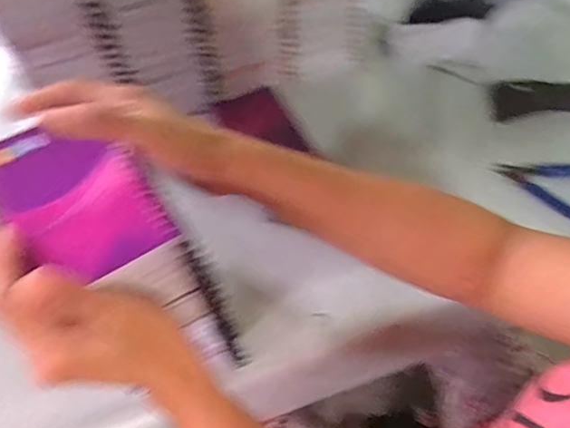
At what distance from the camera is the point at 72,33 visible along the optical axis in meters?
0.518

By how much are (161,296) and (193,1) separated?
1.086 ft

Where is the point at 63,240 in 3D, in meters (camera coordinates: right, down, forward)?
(-0.128, 0.016, 0.305)

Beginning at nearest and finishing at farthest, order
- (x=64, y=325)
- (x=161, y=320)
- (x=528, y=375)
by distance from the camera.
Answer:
(x=64, y=325), (x=161, y=320), (x=528, y=375)

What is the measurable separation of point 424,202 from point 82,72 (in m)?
0.386

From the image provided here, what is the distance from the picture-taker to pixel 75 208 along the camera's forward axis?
309 millimetres

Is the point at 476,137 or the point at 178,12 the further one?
the point at 476,137

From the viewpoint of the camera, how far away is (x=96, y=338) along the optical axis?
279 mm

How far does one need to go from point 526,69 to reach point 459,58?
0.283 ft

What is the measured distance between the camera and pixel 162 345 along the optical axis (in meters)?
0.304

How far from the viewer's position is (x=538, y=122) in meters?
0.618

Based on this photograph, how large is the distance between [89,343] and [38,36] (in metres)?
0.358

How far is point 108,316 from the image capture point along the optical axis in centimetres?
28.1

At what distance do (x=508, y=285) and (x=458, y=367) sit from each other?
33.4 centimetres

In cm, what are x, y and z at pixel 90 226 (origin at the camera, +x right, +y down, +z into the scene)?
(-11.3, 0.7, 30.4)

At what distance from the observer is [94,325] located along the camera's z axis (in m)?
0.278

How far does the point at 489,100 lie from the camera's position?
0.626 metres

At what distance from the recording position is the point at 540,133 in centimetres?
61.8

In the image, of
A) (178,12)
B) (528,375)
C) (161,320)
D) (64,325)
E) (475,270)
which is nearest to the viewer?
(64,325)

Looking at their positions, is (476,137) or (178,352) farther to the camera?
(476,137)

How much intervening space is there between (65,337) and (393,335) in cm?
32.9

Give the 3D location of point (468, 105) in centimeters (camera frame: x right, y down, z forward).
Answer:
(22.2, -13.1, 63.2)

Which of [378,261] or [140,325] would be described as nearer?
[140,325]
